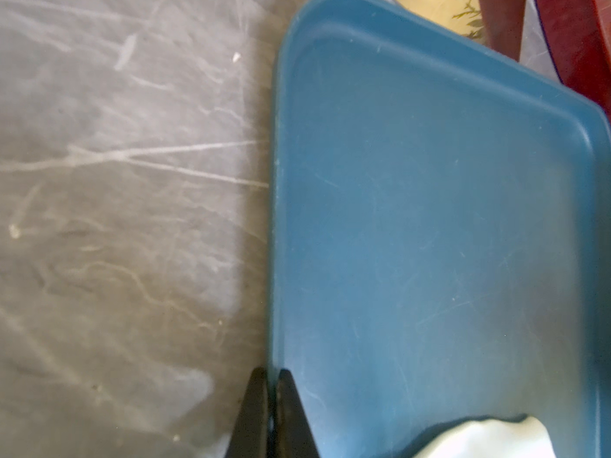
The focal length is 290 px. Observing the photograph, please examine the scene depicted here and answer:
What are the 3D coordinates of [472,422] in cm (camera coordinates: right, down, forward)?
(7.6, 8.4, 15.1)

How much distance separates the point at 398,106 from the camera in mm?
134

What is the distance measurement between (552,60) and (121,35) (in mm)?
273

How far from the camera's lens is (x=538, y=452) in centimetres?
17.7

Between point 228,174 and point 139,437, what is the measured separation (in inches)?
2.99

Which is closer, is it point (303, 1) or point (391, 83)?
point (303, 1)

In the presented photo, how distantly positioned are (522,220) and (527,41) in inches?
4.47

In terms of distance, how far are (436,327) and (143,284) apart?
0.408 ft

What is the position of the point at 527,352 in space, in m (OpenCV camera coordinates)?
(0.120, 0.063, 0.181)

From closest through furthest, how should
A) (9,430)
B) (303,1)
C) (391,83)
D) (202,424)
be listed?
1. (9,430)
2. (202,424)
3. (303,1)
4. (391,83)

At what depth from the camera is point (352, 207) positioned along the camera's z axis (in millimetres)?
119

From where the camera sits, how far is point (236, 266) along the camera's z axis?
0.094m

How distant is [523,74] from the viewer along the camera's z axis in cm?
17.6

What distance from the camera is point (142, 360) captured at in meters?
0.078

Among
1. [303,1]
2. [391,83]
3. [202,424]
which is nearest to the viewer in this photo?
[202,424]

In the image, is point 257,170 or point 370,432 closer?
point 257,170

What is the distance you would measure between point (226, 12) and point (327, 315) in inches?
4.13

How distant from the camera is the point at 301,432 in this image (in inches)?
2.76

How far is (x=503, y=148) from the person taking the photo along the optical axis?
0.175 meters

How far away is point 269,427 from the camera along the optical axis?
7.8 centimetres

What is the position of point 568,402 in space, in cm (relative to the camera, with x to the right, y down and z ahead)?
(16.0, 10.0, 20.8)

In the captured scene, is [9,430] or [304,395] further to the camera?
[304,395]
